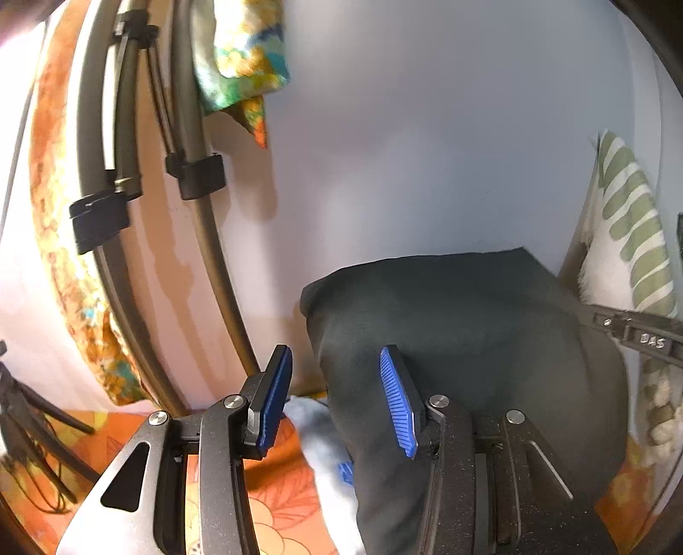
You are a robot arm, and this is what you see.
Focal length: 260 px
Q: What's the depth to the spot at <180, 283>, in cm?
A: 15.8cm
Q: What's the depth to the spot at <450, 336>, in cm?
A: 14.0cm
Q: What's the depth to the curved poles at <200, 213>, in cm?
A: 12.4cm
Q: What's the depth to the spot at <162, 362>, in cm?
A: 18.3cm
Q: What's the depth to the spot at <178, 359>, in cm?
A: 18.9cm
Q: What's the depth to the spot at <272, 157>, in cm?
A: 14.5cm
